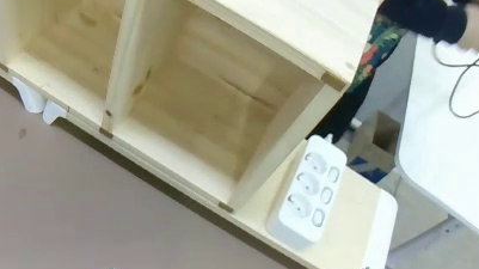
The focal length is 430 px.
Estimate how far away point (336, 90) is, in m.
0.36
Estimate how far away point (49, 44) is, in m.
0.60
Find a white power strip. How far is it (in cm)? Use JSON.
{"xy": [298, 218], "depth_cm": 57.3}
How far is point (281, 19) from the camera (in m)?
0.36
